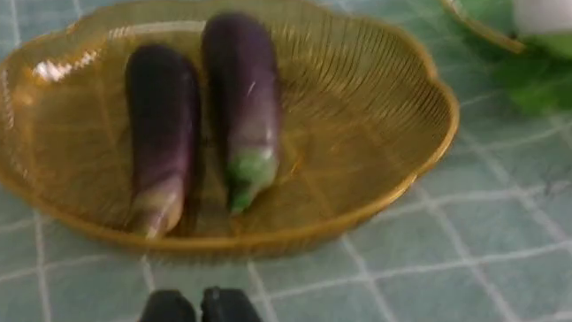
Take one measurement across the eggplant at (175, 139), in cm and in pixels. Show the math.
Physical size: about 3.4 cm
Endpoints: (132, 141), (200, 139)
Apparent size = sqrt((200 - 132)^2 + (141 - 139)^2) = 68 px
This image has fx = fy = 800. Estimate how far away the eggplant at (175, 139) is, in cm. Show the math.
Distance from the camera = focal length * physical size / apparent size = 800 * 3.4 / 68 = 40.0 cm
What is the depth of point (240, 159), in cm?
39.1
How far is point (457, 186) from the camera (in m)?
0.402
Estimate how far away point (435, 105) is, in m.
0.412
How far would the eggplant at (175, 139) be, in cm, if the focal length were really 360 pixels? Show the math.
Distance from the camera = focal length * physical size / apparent size = 360 * 3.4 / 68 = 18.0 cm
